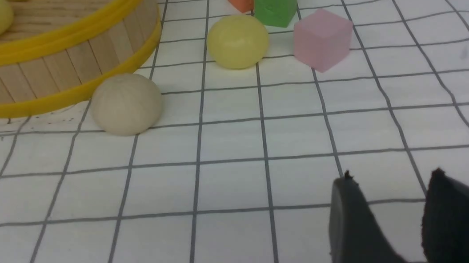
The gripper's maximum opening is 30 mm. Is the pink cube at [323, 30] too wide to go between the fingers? yes
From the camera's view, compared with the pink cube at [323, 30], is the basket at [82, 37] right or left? left
